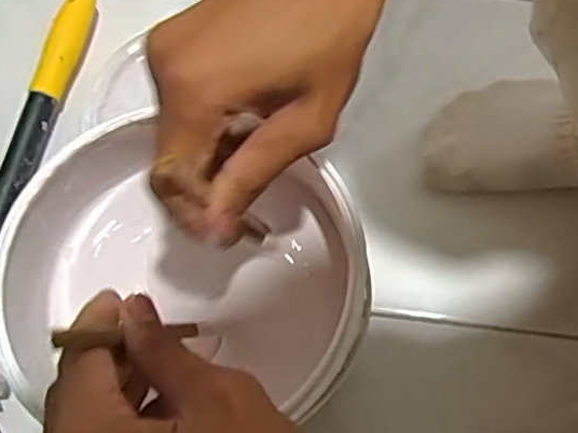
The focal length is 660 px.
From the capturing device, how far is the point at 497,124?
20.14 inches

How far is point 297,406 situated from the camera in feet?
1.004

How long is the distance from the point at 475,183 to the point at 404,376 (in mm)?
159

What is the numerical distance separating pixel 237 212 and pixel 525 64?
0.394 metres

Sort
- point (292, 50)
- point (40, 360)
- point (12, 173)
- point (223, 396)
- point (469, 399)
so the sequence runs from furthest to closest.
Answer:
point (12, 173), point (469, 399), point (40, 360), point (292, 50), point (223, 396)

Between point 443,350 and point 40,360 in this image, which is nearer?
point 40,360

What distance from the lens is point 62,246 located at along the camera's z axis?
39.4 cm

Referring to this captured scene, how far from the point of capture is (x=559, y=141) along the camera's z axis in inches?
19.15

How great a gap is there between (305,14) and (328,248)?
0.514 ft

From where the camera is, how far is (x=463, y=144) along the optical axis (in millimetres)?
512

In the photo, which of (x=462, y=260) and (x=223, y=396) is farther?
(x=462, y=260)

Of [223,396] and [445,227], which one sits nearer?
[223,396]

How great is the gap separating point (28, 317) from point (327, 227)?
0.175 m

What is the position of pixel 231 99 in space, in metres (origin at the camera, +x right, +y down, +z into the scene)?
(-0.021, -0.044, 0.254)

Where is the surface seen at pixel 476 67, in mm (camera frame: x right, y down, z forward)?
(167, -133, 578)

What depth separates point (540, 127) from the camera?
0.497 meters

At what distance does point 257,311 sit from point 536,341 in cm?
23.8

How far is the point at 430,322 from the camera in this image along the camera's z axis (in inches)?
19.66

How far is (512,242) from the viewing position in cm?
52.0

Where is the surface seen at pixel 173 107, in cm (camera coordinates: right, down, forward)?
(-4.3, -4.1, 25.5)

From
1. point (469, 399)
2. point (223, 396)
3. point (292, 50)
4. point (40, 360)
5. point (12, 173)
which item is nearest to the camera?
point (223, 396)

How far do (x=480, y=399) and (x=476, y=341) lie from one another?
0.042 meters

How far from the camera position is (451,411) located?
47.1 cm
